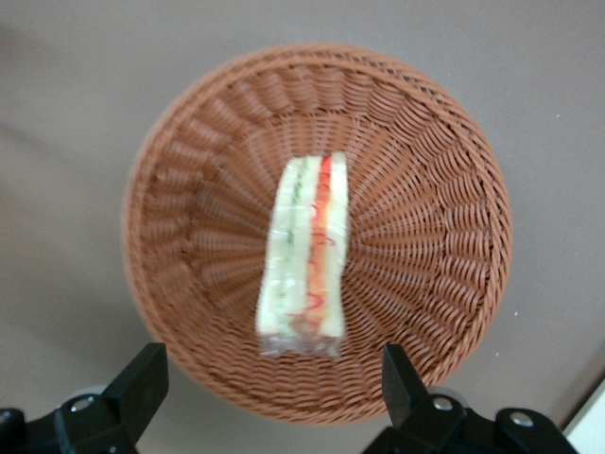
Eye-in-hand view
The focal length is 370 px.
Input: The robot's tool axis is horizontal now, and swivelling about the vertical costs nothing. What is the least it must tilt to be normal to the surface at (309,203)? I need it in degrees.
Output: 52°
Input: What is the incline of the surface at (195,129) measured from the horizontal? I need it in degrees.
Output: 52°
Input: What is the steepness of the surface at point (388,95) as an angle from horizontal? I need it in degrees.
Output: 57°
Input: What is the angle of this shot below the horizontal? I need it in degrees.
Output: 78°
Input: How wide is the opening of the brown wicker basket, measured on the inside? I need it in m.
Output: 0.269 m
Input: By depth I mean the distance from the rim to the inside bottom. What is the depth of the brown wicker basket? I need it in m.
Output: 0.051 m
